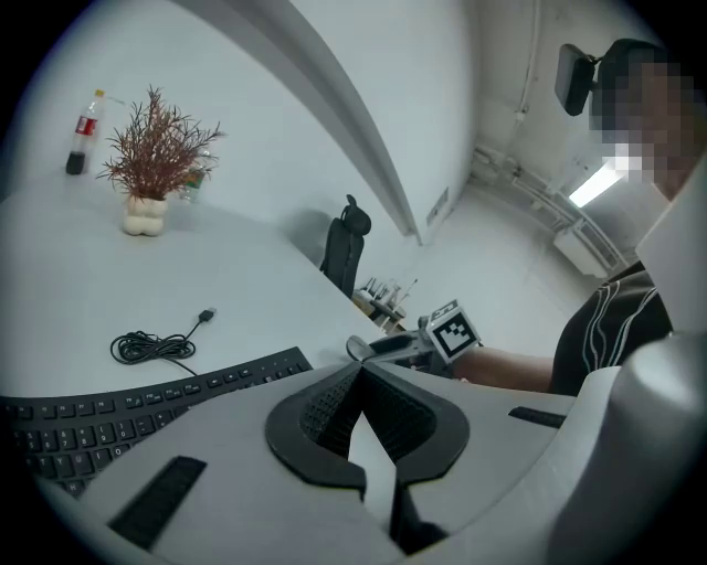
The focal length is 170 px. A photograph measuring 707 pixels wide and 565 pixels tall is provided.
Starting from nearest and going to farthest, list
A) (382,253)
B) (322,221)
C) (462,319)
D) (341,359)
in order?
(462,319)
(341,359)
(322,221)
(382,253)

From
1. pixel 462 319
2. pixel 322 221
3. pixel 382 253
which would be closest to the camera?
pixel 462 319

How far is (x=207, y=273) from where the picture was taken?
264 mm

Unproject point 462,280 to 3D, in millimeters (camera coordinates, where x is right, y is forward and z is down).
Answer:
(1745, 2519, -31)

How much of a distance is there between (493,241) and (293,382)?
3333 mm

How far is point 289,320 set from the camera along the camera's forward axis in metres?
0.323

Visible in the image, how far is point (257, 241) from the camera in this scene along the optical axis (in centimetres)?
54.3

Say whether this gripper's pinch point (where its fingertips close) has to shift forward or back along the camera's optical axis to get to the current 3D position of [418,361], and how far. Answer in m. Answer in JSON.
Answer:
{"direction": "forward", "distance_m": 0.129}

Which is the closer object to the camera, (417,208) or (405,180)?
(405,180)

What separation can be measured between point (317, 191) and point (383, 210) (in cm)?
79.6

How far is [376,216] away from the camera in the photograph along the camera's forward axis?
4.871 ft

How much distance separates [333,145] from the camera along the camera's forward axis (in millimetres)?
731

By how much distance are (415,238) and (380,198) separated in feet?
4.510

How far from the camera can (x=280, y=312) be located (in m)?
0.322

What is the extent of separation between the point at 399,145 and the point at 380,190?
442 millimetres

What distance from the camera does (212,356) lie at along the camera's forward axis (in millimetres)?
162

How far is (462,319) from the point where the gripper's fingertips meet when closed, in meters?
0.178

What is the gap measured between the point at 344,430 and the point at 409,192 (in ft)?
5.136

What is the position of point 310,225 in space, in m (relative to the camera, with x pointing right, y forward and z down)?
(-0.297, 1.008, -0.364)

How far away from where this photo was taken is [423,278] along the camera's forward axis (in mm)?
2813

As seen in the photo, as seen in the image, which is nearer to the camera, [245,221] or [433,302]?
[245,221]

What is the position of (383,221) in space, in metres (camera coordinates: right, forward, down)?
(0.267, 1.629, -0.629)

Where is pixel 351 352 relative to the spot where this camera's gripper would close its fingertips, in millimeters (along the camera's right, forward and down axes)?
(-18, 171, 70)

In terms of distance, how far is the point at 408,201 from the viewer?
1381mm

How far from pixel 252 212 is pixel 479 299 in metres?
3.076

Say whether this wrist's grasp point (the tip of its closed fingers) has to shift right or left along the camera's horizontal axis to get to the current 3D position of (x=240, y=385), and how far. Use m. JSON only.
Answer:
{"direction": "left", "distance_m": 0.138}

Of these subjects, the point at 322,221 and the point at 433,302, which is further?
the point at 433,302
